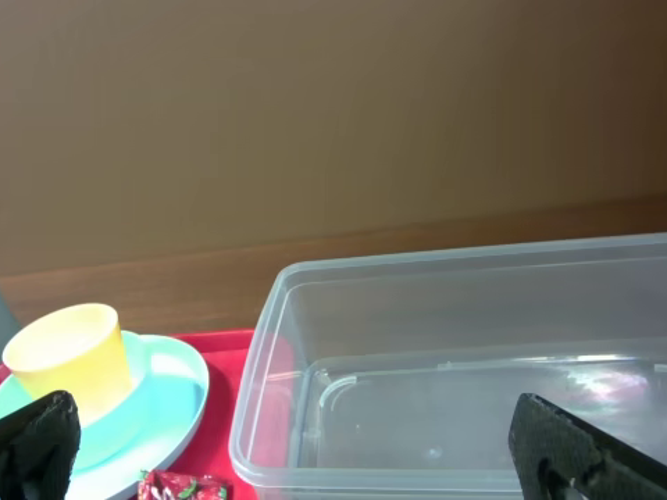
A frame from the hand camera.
Which way, right or left, is the correct direction to pan the camera to centre the yellow cup?
[a] left
[b] right
=> [a]
If I push the yellow cup from its left side, will it move away from the centre or toward the centre of the photo?
[a] toward the centre
[b] away from the centre
=> [a]
Suppose two copies of the pale green bowl at [111, 431] slid sideways at the same speed in opposite directions. Which way, right or left, is the one that exits the photo first going?
[a] left
[b] right
=> [a]
